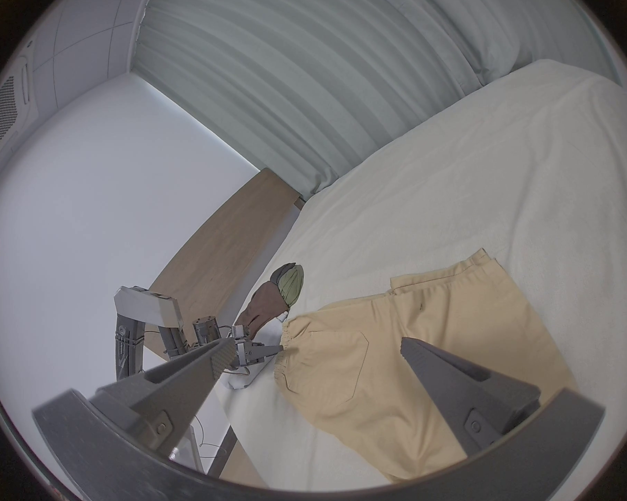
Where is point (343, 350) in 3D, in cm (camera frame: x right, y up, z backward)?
(5.1, -16.8, -27.5)

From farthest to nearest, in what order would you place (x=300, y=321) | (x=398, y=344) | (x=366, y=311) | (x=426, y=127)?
1. (x=426, y=127)
2. (x=300, y=321)
3. (x=366, y=311)
4. (x=398, y=344)

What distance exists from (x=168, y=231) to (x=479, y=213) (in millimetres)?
1381

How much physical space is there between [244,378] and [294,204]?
1.288m

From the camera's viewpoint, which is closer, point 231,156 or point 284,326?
point 284,326

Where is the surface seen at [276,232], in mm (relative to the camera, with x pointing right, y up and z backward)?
(-273, 131, -1294)

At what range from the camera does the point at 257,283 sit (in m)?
0.966

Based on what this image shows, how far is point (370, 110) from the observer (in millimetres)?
852

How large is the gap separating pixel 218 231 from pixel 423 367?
1202 mm

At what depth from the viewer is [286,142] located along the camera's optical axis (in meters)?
1.206

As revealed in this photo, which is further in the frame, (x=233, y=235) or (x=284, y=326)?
(x=233, y=235)

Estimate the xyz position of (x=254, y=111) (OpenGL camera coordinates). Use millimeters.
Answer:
(-439, 1020, -1074)

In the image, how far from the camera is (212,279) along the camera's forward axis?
0.950 m

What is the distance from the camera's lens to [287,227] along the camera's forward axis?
1.361 m

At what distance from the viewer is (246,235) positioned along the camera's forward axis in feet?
3.800

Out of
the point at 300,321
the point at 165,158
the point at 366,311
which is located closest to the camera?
the point at 366,311

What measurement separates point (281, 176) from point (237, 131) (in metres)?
0.513

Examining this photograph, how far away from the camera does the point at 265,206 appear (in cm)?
131.1

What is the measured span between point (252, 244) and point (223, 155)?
831 millimetres

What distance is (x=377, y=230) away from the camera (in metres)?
0.468

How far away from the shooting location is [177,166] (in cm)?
104.4

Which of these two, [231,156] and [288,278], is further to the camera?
[231,156]

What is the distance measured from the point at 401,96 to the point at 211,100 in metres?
1.357
